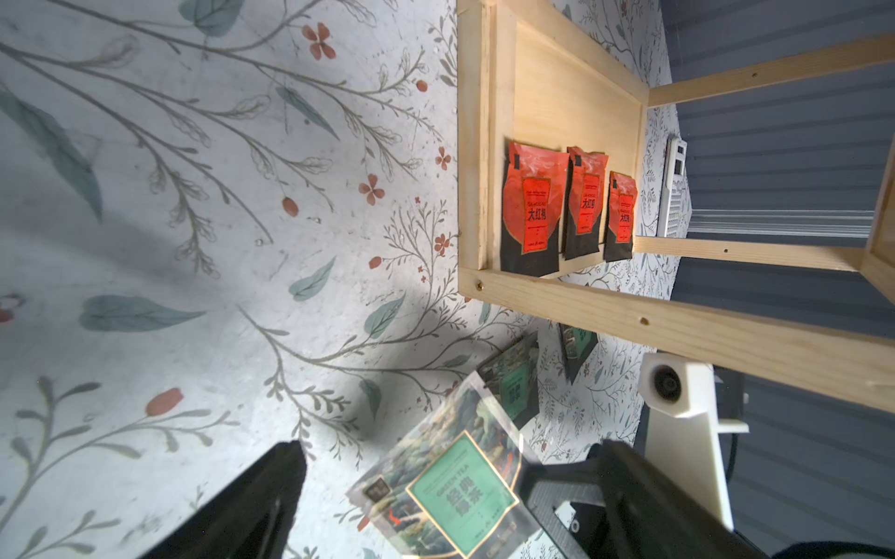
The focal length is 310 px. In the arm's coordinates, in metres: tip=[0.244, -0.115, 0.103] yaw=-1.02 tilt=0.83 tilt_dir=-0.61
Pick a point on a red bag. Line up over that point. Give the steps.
Red bag: at (623, 187)
Where the gripper would land: (320, 363)
Gap right in the picture ≈ 0.329 m
Gap up in the picture ≈ 0.100 m
Picture right, in the arm's axes = (cos(yaw), sin(yaw)) = (cos(-1.02), sin(-1.02)) = (0.523, -0.852)
Picture up, in the arm's axes = (-sin(yaw), cos(yaw)) = (0.852, 0.523)
Move = gap right × picture right + gap up × picture up = 0.329 × (0.523, -0.852) + 0.100 × (0.852, 0.523) = (0.257, -0.228) m
Goal = tip + move = (0.244, -0.115) + (0.257, -0.228) = (0.501, -0.343) m
Length of the move = √(0.257² + (-0.228)²) = 0.344 m
Lined up to begin with (within 0.02 m)? 0.344 ≥ 0.02, so no
